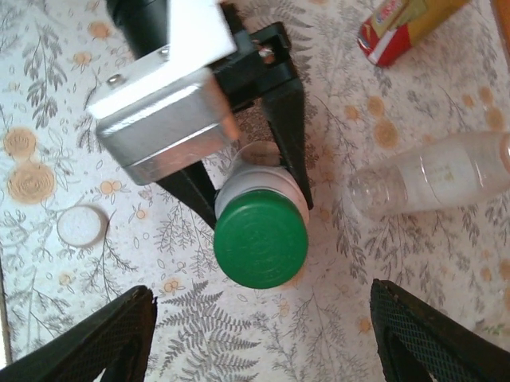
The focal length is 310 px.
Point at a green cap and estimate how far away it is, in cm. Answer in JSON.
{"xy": [260, 238], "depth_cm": 12.5}
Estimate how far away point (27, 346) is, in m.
0.269
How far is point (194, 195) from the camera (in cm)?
17.3
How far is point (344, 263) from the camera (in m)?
0.363
